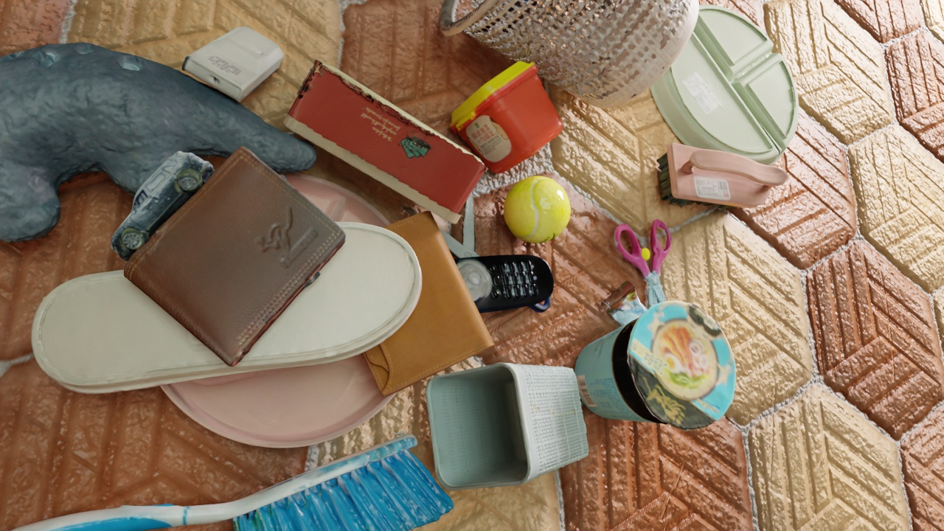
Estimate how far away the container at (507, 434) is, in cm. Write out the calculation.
Endpoints: (429, 425), (586, 426)
Actual size ≈ 13.0 cm
Apparent size = √((586 − 429)² + (426 − 425)²) = 157 px
Focal length ≈ 680 px
Distance = focal length × actual size / apparent size = 680 × 13.0 / 157 = 56.3 cm
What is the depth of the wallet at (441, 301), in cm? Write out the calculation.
Endpoints: (389, 225), (455, 363)
Actual size ≈ 12.8 cm
Apparent size = √((455 − 389)² + (363 − 225)²) = 153 px
Distance = focal length × actual size / apparent size = 680 × 12.8 / 153 = 56.9 cm
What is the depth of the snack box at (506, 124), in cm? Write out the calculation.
Endpoints: (454, 133), (536, 68)
Actual size ≈ 10.2 cm
Apparent size = √((536 − 454)² + (133 − 68)²) = 105 px
Distance = focal length × actual size / apparent size = 680 × 10.2 / 105 = 66.1 cm
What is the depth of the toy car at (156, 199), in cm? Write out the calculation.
Endpoints: (111, 244), (200, 157)
Actual size ≈ 8.9 cm
Apparent size = √((200 − 111)² + (244 − 157)²) = 124 px
Distance = focal length × actual size / apparent size = 680 × 8.9 / 124 = 48.8 cm
